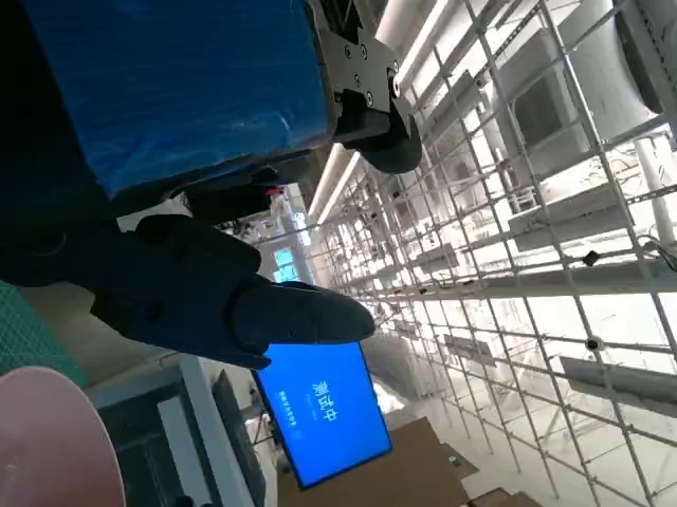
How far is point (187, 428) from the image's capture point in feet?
3.293

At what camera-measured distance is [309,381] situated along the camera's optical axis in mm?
1096

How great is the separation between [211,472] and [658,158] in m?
2.528

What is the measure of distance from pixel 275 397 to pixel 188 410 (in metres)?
0.216

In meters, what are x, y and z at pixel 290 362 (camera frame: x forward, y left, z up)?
(1.092, 0.123, -0.281)

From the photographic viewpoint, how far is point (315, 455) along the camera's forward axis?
1080 millimetres

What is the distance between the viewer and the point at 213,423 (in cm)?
100.6

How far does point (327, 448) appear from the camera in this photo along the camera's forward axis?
108.6 cm

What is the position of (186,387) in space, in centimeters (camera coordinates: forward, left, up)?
(101.6, 37.0, -32.3)

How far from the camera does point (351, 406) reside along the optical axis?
110.6 cm

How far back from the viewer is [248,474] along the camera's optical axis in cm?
108.8

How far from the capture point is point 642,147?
84.83 inches

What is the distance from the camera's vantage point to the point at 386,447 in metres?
1.105

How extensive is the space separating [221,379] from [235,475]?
25.9cm

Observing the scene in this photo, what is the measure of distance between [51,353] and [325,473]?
80.3 centimetres

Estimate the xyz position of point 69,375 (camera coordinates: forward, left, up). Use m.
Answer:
(0.517, 0.337, -0.151)
